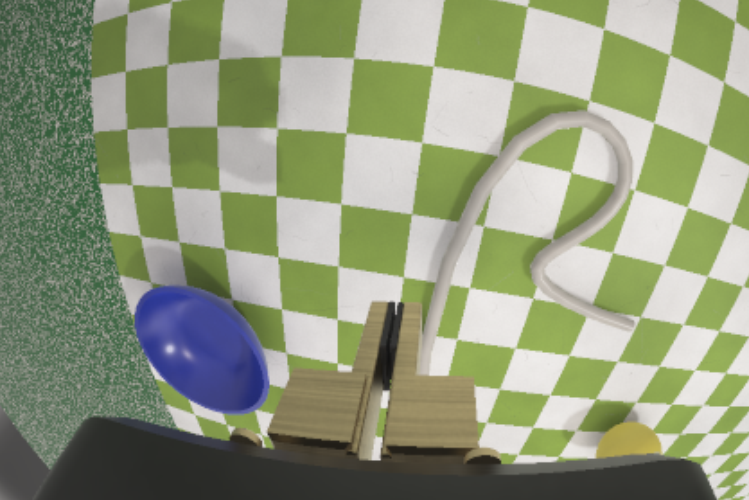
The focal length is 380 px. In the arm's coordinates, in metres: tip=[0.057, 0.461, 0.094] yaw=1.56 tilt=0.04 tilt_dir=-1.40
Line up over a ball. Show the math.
Ball: at (629, 441)
Going straight down, the gripper lands at: (419, 230)
Offset right in the image ≈ 0.121 m
Offset up in the image ≈ -0.108 m
Image right, in the arm's axes = (cos(yaw), sin(yaw)) = (cos(1.56), sin(1.56)) = (0.011, 1.000)
Image up, in the arm's axes = (-sin(yaw), cos(yaw)) = (-1.000, 0.011)
Move = offset right * image right + offset up * image up = 0.121 * (0.011, 1.000) + (-0.108) * (-1.000, 0.011) = (0.109, 0.120) m
New position = tip + move = (0.057, 0.461) + (0.109, 0.120) = (0.166, 0.581) m
Length of the move = sqrt(0.109^2 + 0.120^2) = 0.162 m
Lined up already (within 0.02 m)? 0.162 >= 0.02, so no
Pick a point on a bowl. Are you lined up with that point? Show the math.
Bowl: at (203, 348)
Going straight down, the gripper lands at: (419, 230)
Offset right in the image ≈ -0.128 m
Offset up in the image ≈ -0.073 m
Image right, in the arm's axes = (cos(yaw), sin(yaw)) = (cos(1.56), sin(1.56)) = (0.011, 1.000)
Image up, in the arm's axes = (-sin(yaw), cos(yaw)) = (-1.000, 0.011)
Move = offset right * image right + offset up * image up = -0.128 * (0.011, 1.000) + (-0.073) * (-1.000, 0.011) = (0.072, -0.129) m
New position = tip + move = (0.057, 0.461) + (0.072, -0.129) = (0.129, 0.332) m
Length of the move = sqrt(0.072^2 + (-0.129)^2) = 0.148 m
Lined up (within 0.02 m)? 0.148 >= 0.02, so no
